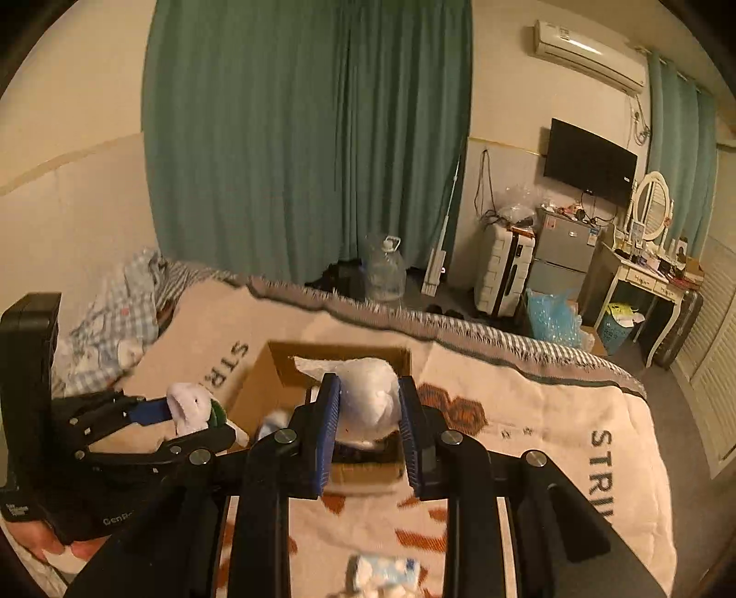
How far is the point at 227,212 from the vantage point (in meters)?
1.147

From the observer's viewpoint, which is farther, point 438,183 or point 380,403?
point 438,183

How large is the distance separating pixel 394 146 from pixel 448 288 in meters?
1.173

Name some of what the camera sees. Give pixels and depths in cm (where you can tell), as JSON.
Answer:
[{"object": "small white-blue packet", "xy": [381, 571]}, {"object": "box", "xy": [261, 391], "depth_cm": 39.8}, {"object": "water jug", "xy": [384, 272]}]

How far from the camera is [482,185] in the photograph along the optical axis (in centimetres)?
175.2

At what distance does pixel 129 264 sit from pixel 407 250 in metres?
1.979

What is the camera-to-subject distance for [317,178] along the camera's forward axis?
1761mm

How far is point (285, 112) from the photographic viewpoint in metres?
1.245

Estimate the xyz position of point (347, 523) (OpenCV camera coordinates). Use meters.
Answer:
(-0.024, 0.279, 0.292)

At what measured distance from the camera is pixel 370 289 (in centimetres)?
181.3

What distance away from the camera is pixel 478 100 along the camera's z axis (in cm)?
145.2

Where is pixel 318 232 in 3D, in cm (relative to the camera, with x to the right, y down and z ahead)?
(-34.7, -55.0, 195.6)

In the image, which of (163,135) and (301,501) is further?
(163,135)

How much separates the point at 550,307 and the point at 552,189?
0.897m

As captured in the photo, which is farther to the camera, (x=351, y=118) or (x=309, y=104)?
(x=351, y=118)

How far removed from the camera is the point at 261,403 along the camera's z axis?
0.391 m

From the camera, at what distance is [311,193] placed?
1.742 m

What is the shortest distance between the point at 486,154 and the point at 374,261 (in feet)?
3.623
